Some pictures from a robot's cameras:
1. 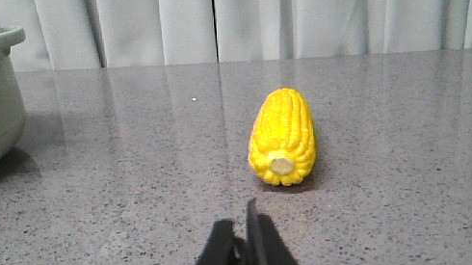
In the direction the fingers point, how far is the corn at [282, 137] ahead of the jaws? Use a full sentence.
The approach-axis offset between the TCP and the corn at [282, 137] is 225 mm.
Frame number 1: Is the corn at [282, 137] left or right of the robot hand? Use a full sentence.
Relative to the end effector, the corn at [282, 137] falls on the right.
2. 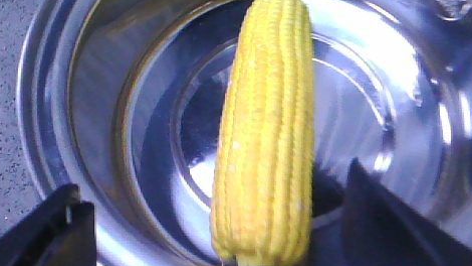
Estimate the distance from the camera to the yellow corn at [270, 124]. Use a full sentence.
The picture puts the yellow corn at [270, 124] at a depth of 234 mm.
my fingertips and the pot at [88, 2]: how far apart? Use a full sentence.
From the end effector fingertips to the pot at [88, 2] it is 172 mm.
